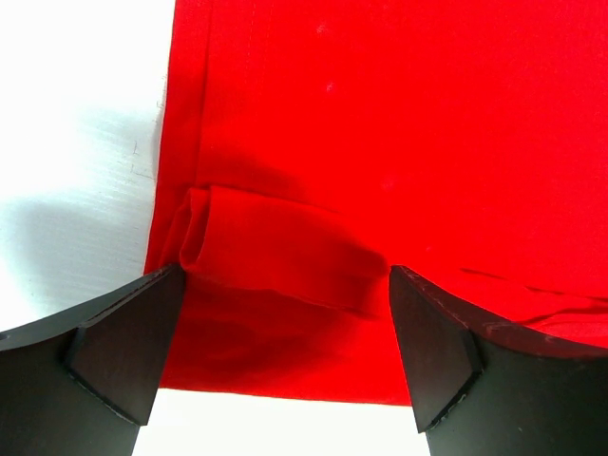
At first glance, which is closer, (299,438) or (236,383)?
(236,383)

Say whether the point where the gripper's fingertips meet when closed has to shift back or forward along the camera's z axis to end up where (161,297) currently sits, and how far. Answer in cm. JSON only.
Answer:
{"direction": "back", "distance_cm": 2.1}

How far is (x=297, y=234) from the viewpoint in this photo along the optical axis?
0.152 metres

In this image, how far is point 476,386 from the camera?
0.076 metres

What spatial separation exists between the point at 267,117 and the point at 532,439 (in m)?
0.119

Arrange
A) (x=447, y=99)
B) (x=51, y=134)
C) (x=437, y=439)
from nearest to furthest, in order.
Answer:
1. (x=437, y=439)
2. (x=51, y=134)
3. (x=447, y=99)

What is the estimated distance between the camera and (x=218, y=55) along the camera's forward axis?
12.7cm

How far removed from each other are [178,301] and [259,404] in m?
0.079

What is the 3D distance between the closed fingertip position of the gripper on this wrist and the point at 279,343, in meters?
0.042

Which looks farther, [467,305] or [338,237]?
[338,237]

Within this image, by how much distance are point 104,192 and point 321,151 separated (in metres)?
0.082

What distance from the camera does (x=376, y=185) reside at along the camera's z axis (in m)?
0.157

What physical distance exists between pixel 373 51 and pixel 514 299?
0.142 m

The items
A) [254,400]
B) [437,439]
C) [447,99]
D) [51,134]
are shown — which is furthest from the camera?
[254,400]

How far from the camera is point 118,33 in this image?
0.385 feet

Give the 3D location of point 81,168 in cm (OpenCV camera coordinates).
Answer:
(-7.7, -2.2, 12.9)

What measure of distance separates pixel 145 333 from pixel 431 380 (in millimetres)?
86

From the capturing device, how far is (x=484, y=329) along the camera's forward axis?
0.267 feet

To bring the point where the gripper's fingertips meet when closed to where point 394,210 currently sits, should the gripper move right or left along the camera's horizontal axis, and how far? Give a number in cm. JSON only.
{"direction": "right", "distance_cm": 4.7}

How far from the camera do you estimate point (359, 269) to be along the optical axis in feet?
0.544

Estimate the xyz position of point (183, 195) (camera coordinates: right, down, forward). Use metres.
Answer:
(-0.044, -0.013, 0.140)

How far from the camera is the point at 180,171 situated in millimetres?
137

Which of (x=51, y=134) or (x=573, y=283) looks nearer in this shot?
(x=51, y=134)

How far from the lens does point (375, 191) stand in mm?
157

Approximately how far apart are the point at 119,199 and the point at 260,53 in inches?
2.89

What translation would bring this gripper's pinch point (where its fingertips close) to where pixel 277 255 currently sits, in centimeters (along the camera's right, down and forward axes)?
(-0.3, -0.7, 0.1)

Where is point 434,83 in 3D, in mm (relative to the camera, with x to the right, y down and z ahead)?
(54, -59, 147)
